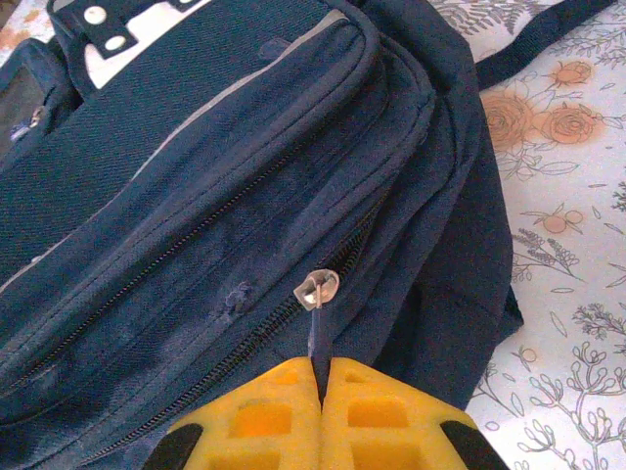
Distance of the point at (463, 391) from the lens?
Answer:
approximately 6.4in
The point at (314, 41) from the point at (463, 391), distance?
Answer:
approximately 6.3in
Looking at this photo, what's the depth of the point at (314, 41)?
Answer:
approximately 6.0in
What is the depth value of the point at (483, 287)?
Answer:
approximately 7.0in
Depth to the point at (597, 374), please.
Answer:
approximately 7.5in
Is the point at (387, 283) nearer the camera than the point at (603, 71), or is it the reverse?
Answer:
the point at (387, 283)
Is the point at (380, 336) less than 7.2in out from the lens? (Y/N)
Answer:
Y
